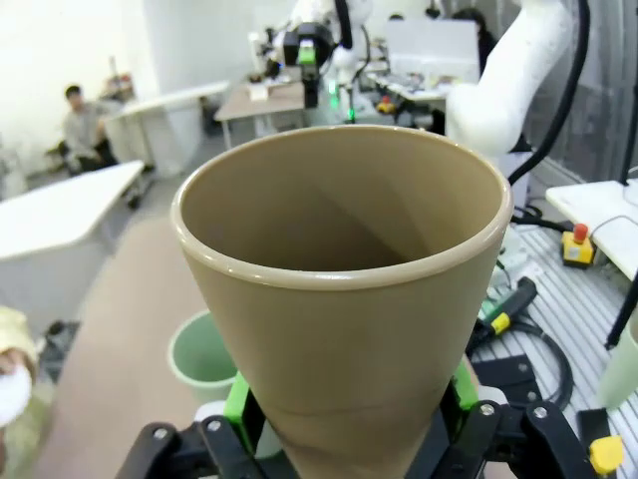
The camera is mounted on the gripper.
Range to the spot at pixel x=125, y=157?
Options: 3.28 m | 6.53 m | 1.65 m
=> 3.28 m
Would the spot at pixel x=361, y=107 be more than 0.9 m from the camera in this shot?
Options: Yes | No
=> Yes
Determine whether the brown cup at x=344, y=300 is positioned at a distance of less than 0.09 m from the camera.
Options: Yes | No
=> Yes
Please identify which of the spot at pixel x=98, y=356 and the spot at pixel x=392, y=96 is nearest the camera.
Options: the spot at pixel x=98, y=356 | the spot at pixel x=392, y=96
=> the spot at pixel x=98, y=356
Depth order question: does the spot at pixel x=110, y=296 come after the spot at pixel x=405, y=45 going away from the camera?
Options: Yes | No
=> No
